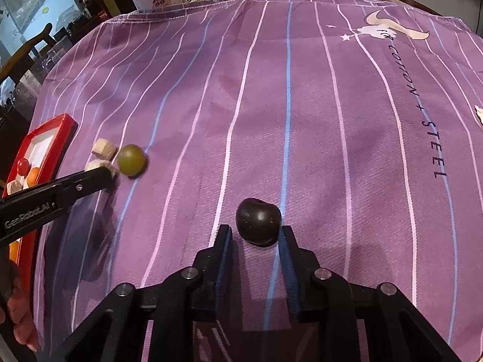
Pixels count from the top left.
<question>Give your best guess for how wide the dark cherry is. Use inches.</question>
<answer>1.0 inches</answer>
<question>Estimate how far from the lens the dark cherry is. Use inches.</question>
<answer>4.4 inches</answer>
